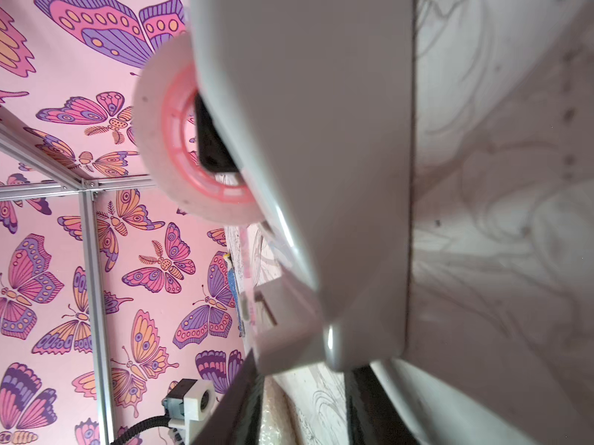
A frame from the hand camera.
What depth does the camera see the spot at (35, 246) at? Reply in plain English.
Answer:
In this image, the depth of the spot at (35, 246) is roughly 73.1 centimetres.
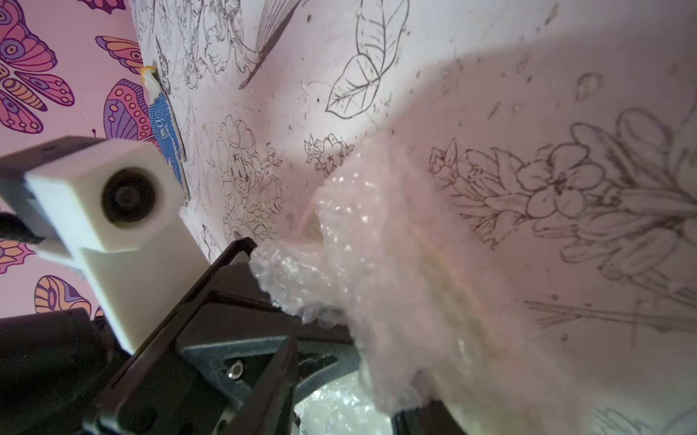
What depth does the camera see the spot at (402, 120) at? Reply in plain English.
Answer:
In this image, the depth of the spot at (402, 120) is roughly 11.3 centimetres.
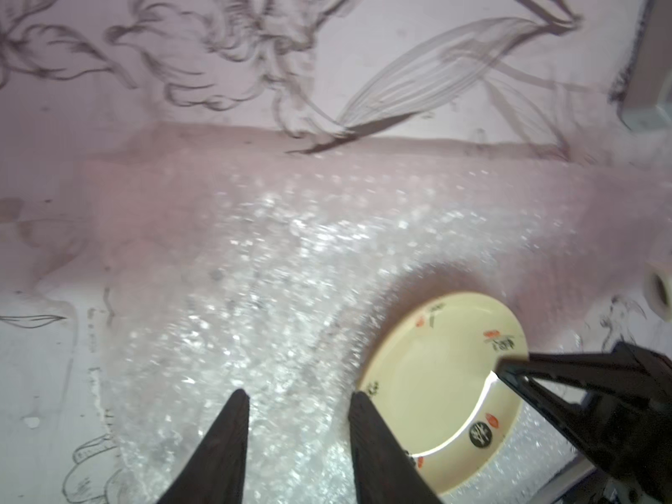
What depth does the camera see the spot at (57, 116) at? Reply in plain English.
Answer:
In this image, the depth of the spot at (57, 116) is roughly 9.9 centimetres.
